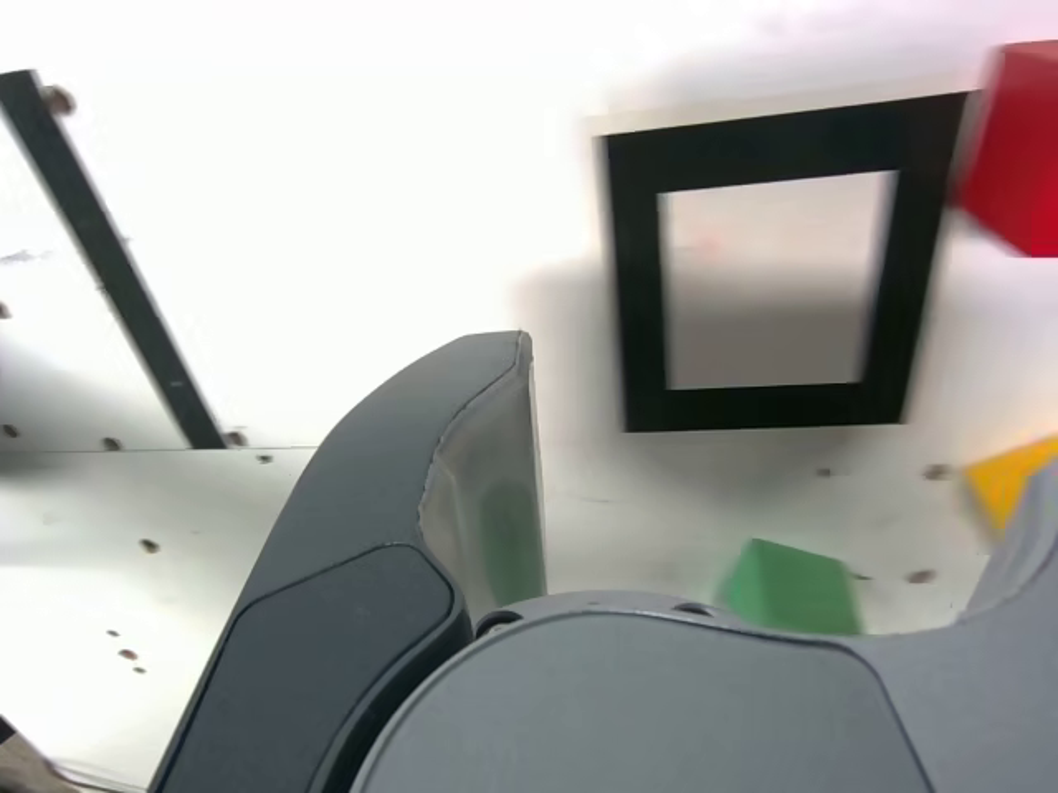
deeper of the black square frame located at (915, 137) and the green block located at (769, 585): green block
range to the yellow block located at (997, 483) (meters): 0.227
